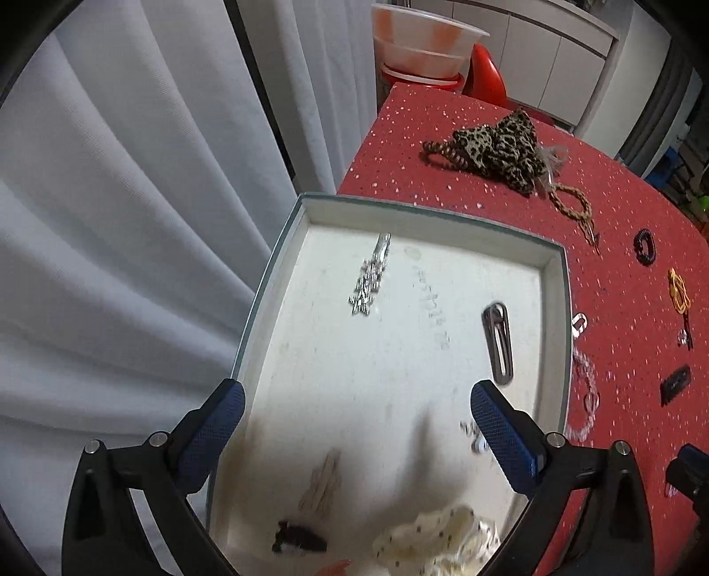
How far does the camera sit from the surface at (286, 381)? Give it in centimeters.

18 centimeters or so.

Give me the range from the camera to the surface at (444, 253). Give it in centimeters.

Its depth is about 20 centimeters.

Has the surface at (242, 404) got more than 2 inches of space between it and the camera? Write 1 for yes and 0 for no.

1

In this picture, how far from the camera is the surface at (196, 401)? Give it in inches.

Approximately 15 inches.

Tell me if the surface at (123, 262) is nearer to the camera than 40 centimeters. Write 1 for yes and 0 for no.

1

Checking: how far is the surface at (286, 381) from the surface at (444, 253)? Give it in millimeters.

The distance is about 150 millimeters.

